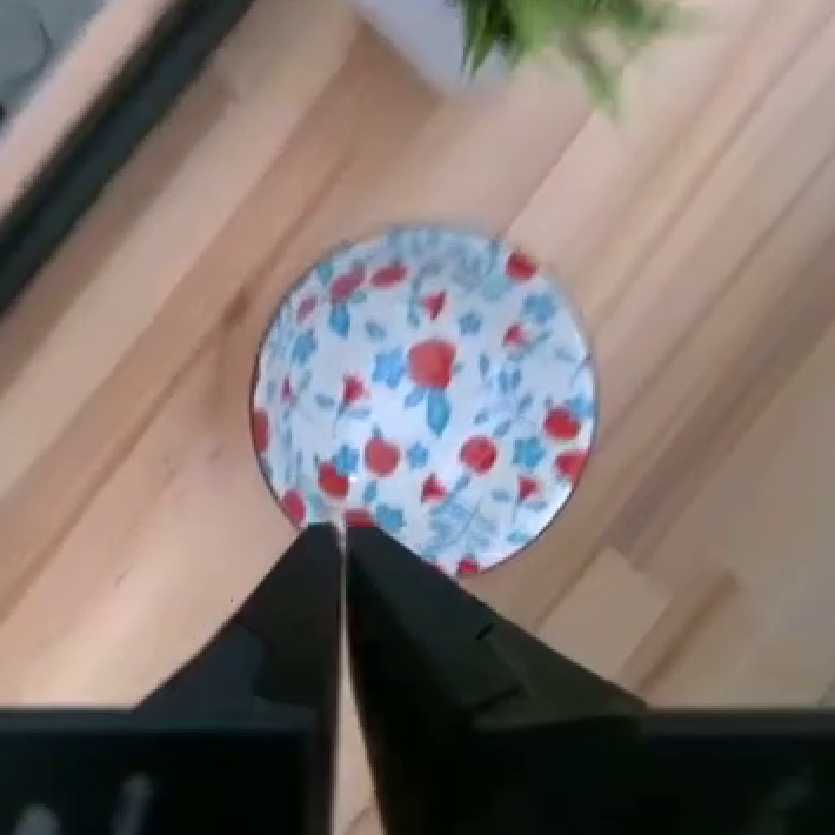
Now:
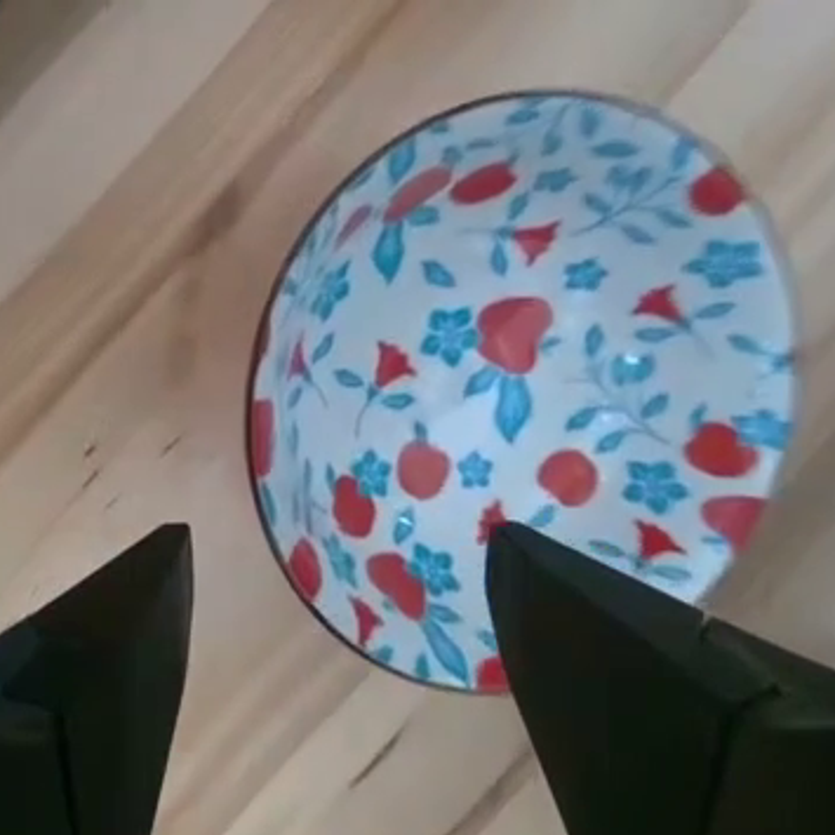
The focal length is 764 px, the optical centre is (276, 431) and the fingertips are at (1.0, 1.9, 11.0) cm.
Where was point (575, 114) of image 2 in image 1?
[424, 237]
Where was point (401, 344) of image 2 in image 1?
[358, 376]
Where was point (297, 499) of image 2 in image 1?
[291, 473]
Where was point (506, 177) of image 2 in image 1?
[401, 270]
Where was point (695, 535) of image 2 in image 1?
[550, 479]
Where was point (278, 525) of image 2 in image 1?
[276, 484]
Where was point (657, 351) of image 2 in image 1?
[521, 367]
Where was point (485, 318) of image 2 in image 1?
[412, 355]
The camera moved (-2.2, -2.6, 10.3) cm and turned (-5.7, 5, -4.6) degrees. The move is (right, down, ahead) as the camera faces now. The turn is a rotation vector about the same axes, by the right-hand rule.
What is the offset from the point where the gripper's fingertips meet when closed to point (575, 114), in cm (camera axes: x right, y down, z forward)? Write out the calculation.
Match in image 1: (424, 237)
Lens distortion: small
With the camera's turn undone = (424, 237) rotated by (5.7, -5, 4.6) degrees = (378, 167)
Parallax in x = 378 − 575 = -197 px
Pixels from centre = 378 − 276 = 102 px
Depth = (focal length × move right − pixels from centre × move ahead) / parallax = (764 × (-2.2) − 102 × 10.3) / (-197) = (-1680.8 − 1050.6) / (-197) = -2731.4 / (-197) = 13.9 cm
Right of the camera = (x − centre x) × depth / focal length = (575 − 276) × 13.9 / 764 = 5.4 cm
Down from the camera = (y − centre y) × depth / focal length = (114 − 431) × 13.9 / 764 = -5.8 cm
From the fingertips = (right, down, depth) − fingertips = (5.4, -5.8, 13.9) − (1.0, 1.9, 11.0) = (4.4, -7.7, 2.9) cm
If I closed now, would that point be between the fingertips? no
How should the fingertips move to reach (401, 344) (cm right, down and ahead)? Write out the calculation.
Match in image 1: (358, 376)
Lens distortion: small
With the camera's turn undone = (358, 376) rotated by (5.7, -5, 4.6) degrees = (299, 304)
Parallax in x = 299 − 401 = -102 px
Pixels from centre = 299 − 276 = 23 px
Depth = (focal length × move right − pixels from centre × move ahead) / parallax = (764 × (-2.2) − 23 × 10.3) / (-102) = (-1680.8 − 236.9) / (-102) = -1917.7 / (-102) = 18.8 cm
Right of the camera = (x − centre x) × depth / focal length = (401 − 276) × 18.8 / 764 = 3.1 cm
Down from the camera = (y − centre y) × depth / focal length = (344 − 431) × 18.8 / 764 = -2.1 cm
From the fingertips = (right, down, depth) − fingertips = (3.1, -2.1, 18.8) − (1.0, 1.9, 11.0) = (2.1, -4.0, 7.8) cm
If I closed now, would that point be between the fingertips? no
